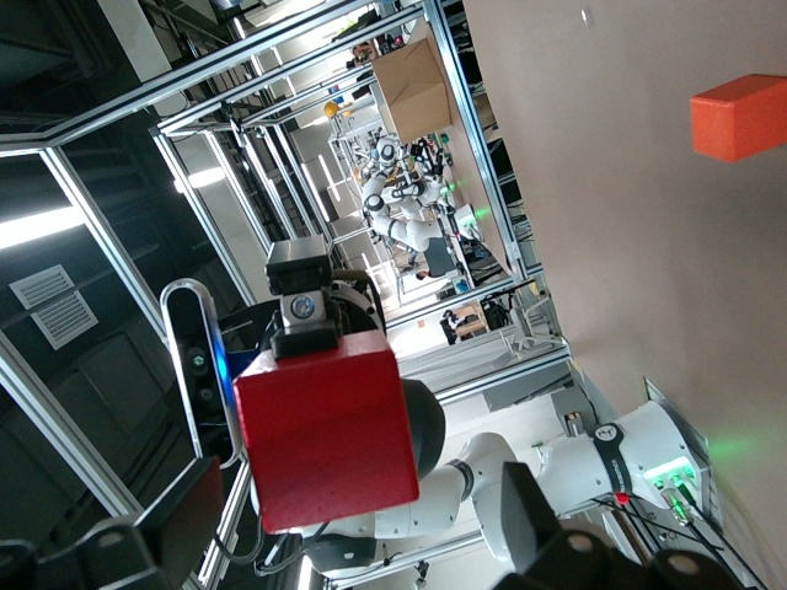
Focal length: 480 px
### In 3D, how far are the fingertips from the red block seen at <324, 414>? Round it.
The gap between the jaw tips and the red block seen at <324, 414> is about 3 cm.

